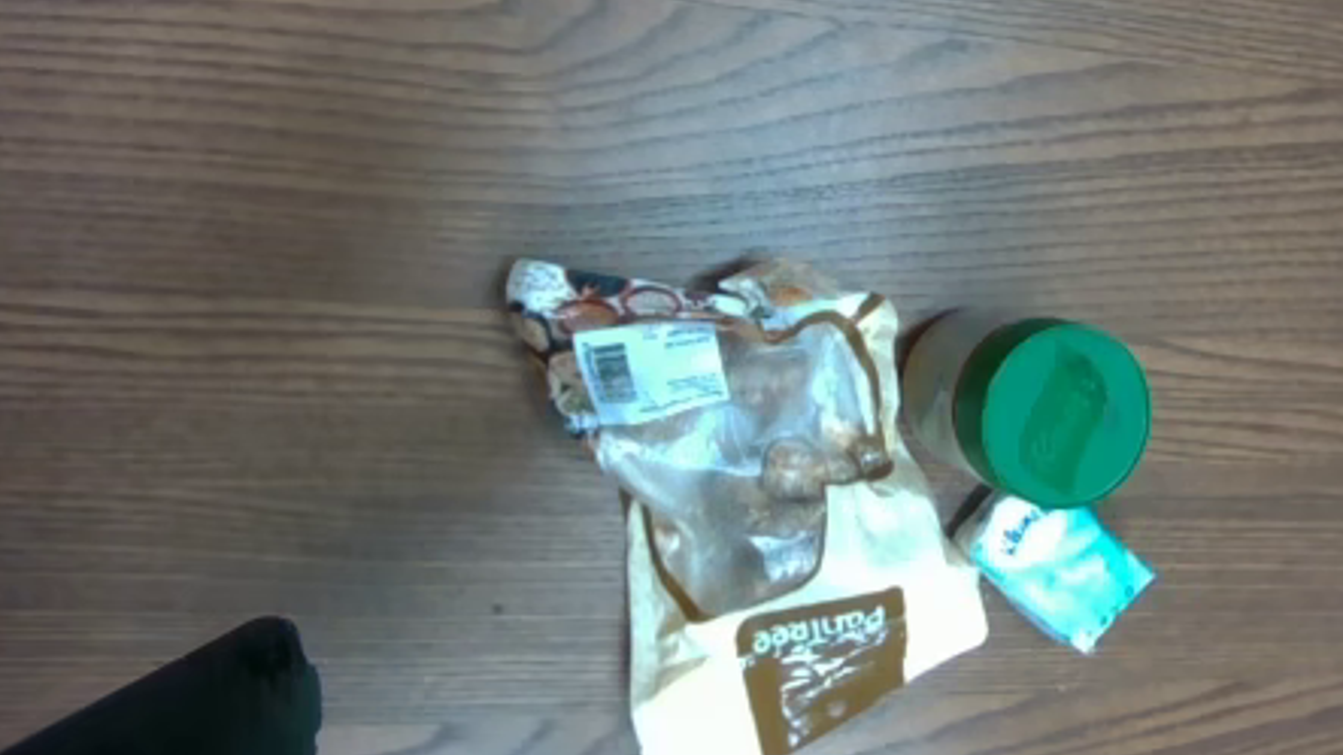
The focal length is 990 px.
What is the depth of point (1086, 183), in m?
0.428
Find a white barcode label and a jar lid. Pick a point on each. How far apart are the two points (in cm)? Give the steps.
White barcode label: at (653, 365), depth ≈ 34.6 cm
Jar lid: at (1050, 389), depth ≈ 34.1 cm
Offset across the image ≈ 13.8 cm
Depth offset = 34.6 − 34.1 = 0.5 cm
Straight-line distance = √(offset across the image² + depth offset²) = √(13.8² + 0.5²) = 13.8 cm
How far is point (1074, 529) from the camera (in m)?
0.408
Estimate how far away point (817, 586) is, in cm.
37.3
